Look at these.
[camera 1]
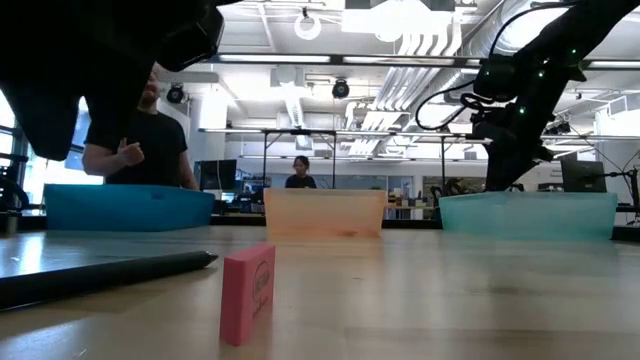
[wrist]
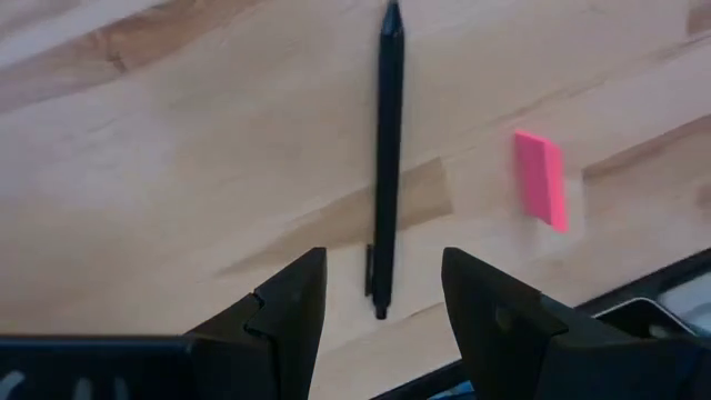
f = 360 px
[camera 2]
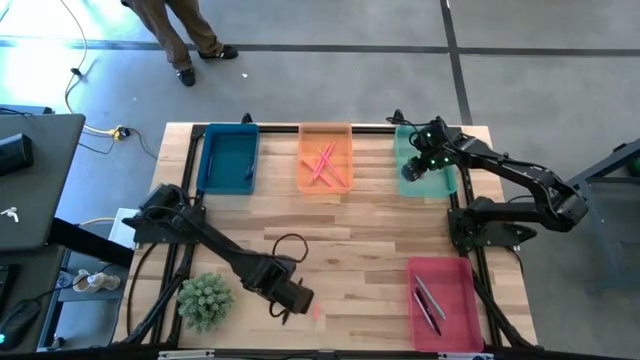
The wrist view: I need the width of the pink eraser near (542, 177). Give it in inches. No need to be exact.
1in.

